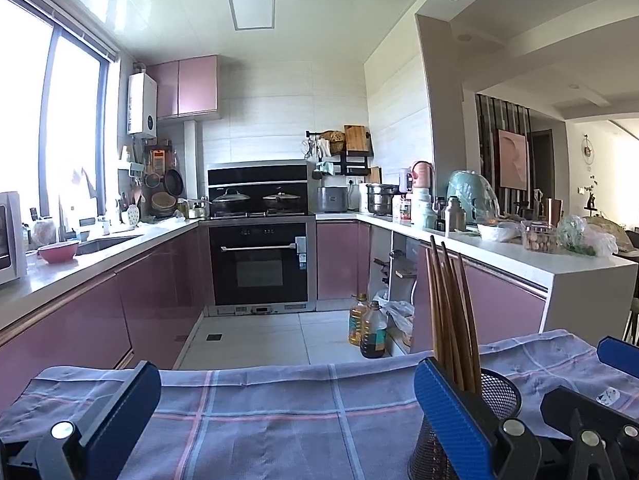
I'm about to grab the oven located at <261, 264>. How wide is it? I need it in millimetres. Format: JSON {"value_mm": 809}
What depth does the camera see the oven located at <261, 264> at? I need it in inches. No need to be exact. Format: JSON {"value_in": 96}
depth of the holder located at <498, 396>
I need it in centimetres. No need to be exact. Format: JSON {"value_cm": 22}
